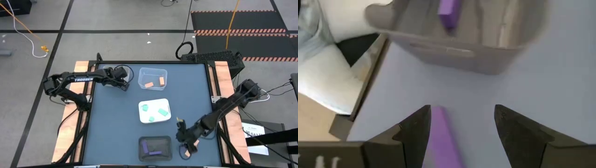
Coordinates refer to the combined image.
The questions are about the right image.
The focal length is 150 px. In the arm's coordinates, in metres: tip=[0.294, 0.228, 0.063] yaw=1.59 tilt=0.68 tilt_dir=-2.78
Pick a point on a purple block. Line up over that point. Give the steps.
Purple block: pixel (445, 135)
Spot straight below the gripper: (471, 116)
Gap right in the image ≈ -0.025 m
Gap up in the image ≈ -0.020 m
Image right, in the arm's axes = (cos(yaw), sin(yaw)) = (cos(1.59), sin(1.59)) = (-0.019, 1.000)
Image up, in the arm's axes = (-sin(yaw), cos(yaw)) = (-1.000, -0.019)
Move = gap right × image right + gap up × image up = -0.025 × (-0.019, 1.000) + (-0.020) × (-1.000, -0.019) = (0.020, -0.025) m
Goal = tip + move = (0.294, 0.228) + (0.020, -0.025) = (0.314, 0.203) m
Distance to move = √(0.020² + (-0.025)²) = 0.032 m
Lined up before the move (within 0.02 m)? 0.032 ≥ 0.02, so no
